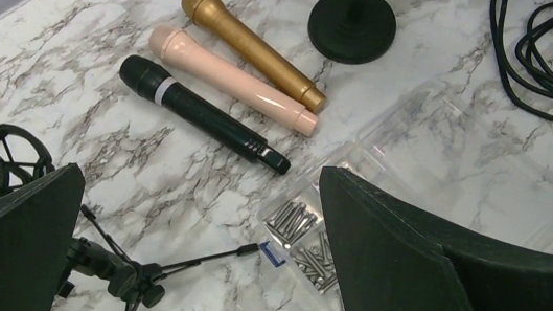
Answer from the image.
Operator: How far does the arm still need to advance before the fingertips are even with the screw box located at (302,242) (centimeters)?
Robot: 9.7 centimeters.
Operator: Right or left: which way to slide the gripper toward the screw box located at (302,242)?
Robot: Right.
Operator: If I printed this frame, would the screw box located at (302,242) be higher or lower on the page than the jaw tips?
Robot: Lower.
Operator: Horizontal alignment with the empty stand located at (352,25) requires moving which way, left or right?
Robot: Right.
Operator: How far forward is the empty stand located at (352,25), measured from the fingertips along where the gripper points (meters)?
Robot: 0.348 meters.
